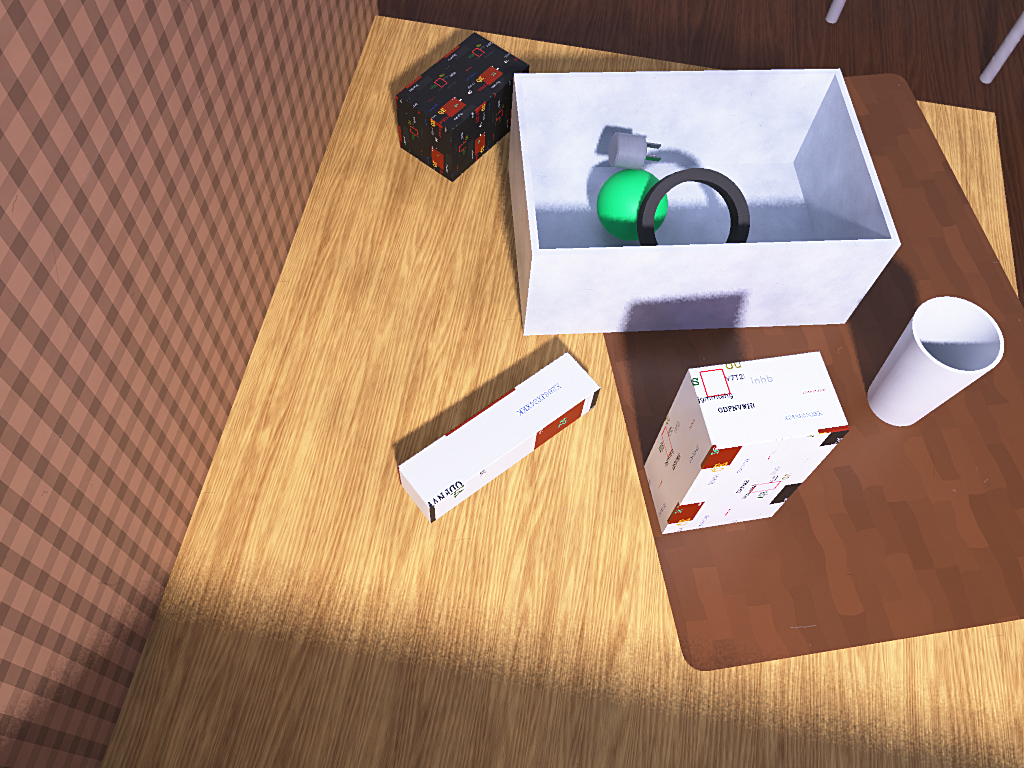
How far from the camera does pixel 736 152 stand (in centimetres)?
88.3

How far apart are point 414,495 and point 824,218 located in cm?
47.0

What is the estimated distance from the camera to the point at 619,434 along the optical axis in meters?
0.75

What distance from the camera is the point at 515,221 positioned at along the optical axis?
82.7 cm

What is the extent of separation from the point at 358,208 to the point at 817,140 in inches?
17.64

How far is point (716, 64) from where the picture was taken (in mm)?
2017

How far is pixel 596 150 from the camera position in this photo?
0.87 meters

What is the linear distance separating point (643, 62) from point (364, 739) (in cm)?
74.2

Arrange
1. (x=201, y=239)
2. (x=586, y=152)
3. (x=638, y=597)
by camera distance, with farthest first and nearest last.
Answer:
(x=586, y=152) > (x=638, y=597) > (x=201, y=239)

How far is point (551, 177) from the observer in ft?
2.88

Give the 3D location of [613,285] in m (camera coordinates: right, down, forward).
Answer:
(0.085, -0.082, 0.731)

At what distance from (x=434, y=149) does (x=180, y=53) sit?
0.33m

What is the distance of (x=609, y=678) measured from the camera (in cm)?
65.4

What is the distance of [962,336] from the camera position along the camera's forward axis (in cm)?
71.4

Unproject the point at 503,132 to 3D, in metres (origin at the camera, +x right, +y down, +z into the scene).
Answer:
(-0.009, -0.258, 0.898)

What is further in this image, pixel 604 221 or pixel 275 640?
pixel 604 221

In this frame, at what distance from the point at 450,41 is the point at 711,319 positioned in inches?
17.43

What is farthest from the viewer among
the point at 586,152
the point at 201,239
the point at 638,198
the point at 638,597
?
the point at 586,152

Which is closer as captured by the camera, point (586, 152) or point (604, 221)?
point (604, 221)

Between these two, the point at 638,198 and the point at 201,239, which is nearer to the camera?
the point at 201,239

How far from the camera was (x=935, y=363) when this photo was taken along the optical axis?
2.182 ft

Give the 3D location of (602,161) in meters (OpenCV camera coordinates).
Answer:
(0.091, -0.224, 0.880)

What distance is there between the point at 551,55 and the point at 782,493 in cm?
56.0
